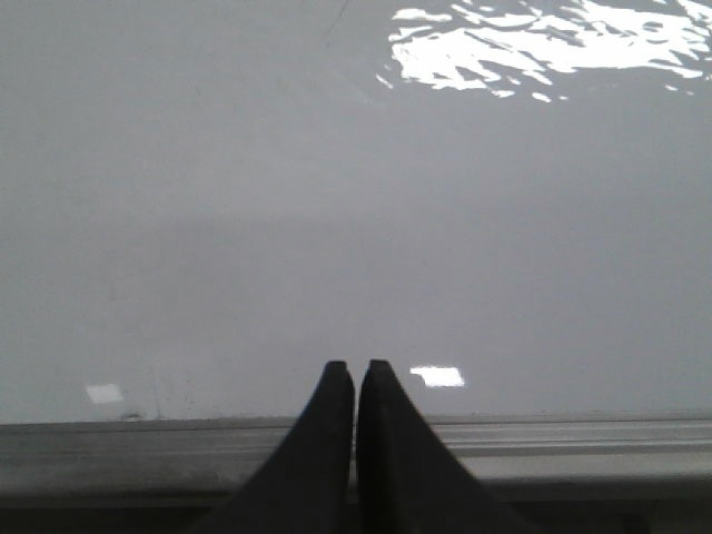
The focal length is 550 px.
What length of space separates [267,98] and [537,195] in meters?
0.094

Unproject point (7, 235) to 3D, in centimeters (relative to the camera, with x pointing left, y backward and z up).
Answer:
(11.3, -18.0, 0.3)

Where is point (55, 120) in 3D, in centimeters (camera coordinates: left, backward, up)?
(10.0, -18.3, 4.1)

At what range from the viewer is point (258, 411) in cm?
16.7

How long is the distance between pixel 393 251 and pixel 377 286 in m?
0.012

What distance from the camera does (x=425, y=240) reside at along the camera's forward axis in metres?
0.176

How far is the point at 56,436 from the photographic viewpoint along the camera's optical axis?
155 millimetres

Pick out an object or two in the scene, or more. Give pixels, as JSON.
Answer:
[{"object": "grey rail", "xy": [577, 441]}]

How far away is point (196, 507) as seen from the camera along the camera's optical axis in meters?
0.146

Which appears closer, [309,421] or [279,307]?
[309,421]

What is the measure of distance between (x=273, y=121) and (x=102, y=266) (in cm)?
7.2

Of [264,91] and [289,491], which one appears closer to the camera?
[289,491]

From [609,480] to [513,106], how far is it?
116 mm

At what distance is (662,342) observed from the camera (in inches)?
6.53

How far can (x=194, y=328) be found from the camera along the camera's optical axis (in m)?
0.175

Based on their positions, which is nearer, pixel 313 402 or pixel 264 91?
pixel 313 402

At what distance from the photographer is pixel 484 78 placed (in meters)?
0.186

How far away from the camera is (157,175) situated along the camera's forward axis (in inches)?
7.12
